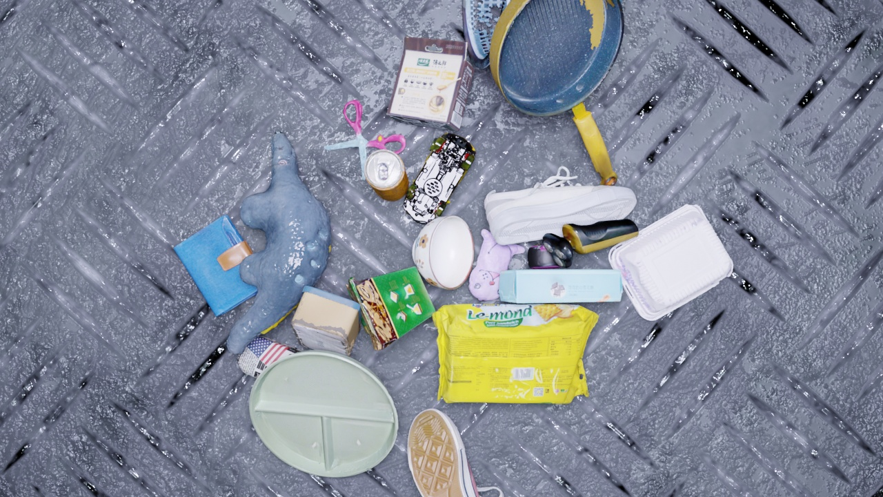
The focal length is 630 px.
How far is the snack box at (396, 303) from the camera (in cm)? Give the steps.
Opposite edges: (351, 278), (381, 349)
Real span ≈ 11.9 cm
Apparent span = √((381 - 351)² + (349 - 278)²) = 77 px
Depth = focal length × real span / apparent span = 630 × 11.9 / 77 = 97.4 cm
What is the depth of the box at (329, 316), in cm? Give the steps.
Opposite edges: (295, 311), (358, 333)
Real span ≈ 9.8 cm
Apparent span = √((358 - 295)² + (333 - 311)²) = 67 px
Depth = focal length × real span / apparent span = 630 × 9.8 / 67 = 92.1 cm
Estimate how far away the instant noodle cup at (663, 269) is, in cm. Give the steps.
Opposite edges: (624, 289), (717, 234)
Real span ≈ 17.1 cm
Apparent span = √((717 - 624)² + (289 - 234)²) = 108 px
Depth = focal length × real span / apparent span = 630 × 17.1 / 108 = 99.8 cm
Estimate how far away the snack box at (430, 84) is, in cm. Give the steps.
Opposite edges: (443, 39), (423, 126)
Real span ≈ 13.9 cm
Apparent span = √((443 - 423)² + (126 - 39)²) = 89 px
Depth = focal length × real span / apparent span = 630 × 13.9 / 89 = 98.4 cm
